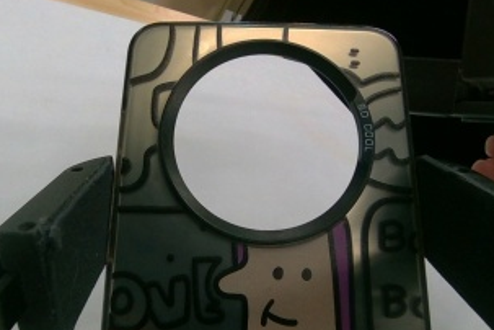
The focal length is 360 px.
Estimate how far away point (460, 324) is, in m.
0.277
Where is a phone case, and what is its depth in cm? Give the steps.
Location: (230, 294)
Edges: (113, 195), (413, 195)
Size in the image = 413 - 113 = 300 px
Actual size ≈ 7.0 cm
Distance from the camera = focal length × actual size / size in the image = 360 × 7.0 / 300 = 8.4 cm
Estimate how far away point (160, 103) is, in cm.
8.9
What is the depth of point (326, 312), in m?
0.076
